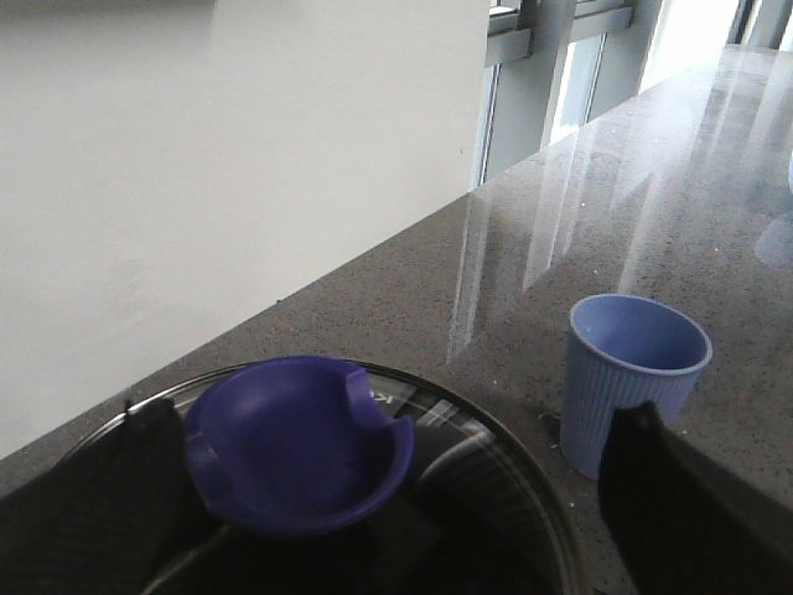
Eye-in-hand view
What's the distance to the pale blue ribbed cup from the camera position in mm? A rough figure will do. Approximately 409 millimeters
Is the pale blue ribbed cup to the gripper's left or to its right? Right
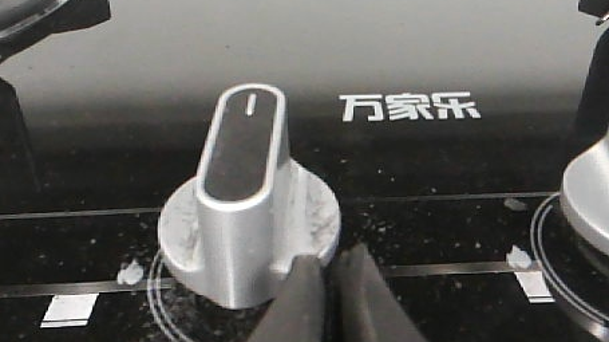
What's the distance to the silver stove knob at (253, 211) from the camera position in mm? A rough figure will do. Approximately 130 millimeters
Is the silver stove knob at (253, 211) to the gripper's left or to its right? Left
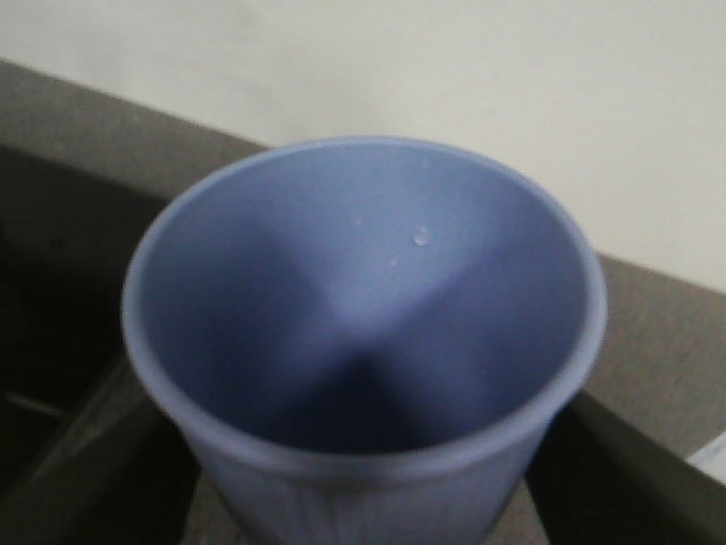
What's the distance to the pale blue ribbed cup from the camera position in mm? A rough figure will do. Approximately 136 millimeters
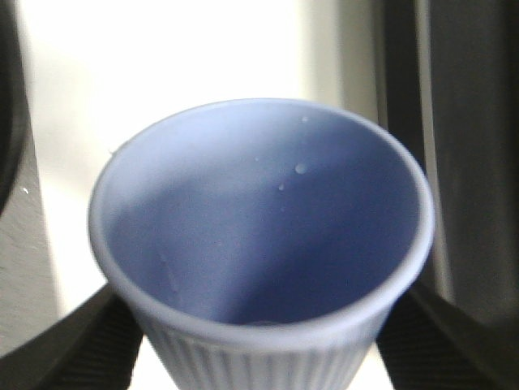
What's the distance to the pale blue ribbed cup from the camera position in mm? A rough figure will do. Approximately 138 millimeters
